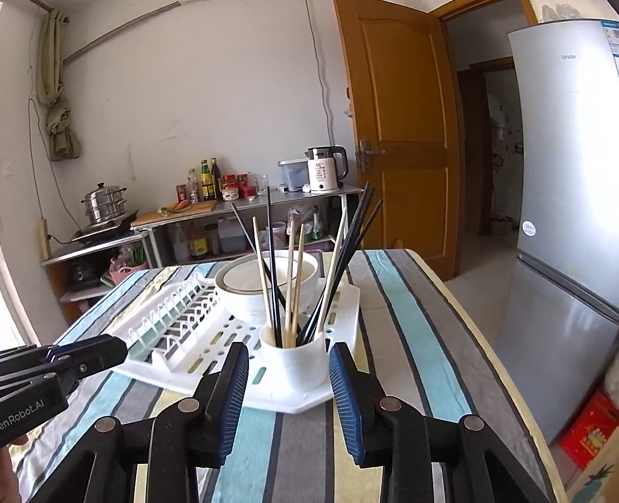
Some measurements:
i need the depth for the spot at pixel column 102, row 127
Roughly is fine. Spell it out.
one hundred thirty-seven centimetres
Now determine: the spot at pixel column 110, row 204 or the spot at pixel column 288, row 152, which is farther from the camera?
the spot at pixel column 288, row 152
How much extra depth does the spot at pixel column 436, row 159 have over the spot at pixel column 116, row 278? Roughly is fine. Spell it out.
thirty-six centimetres
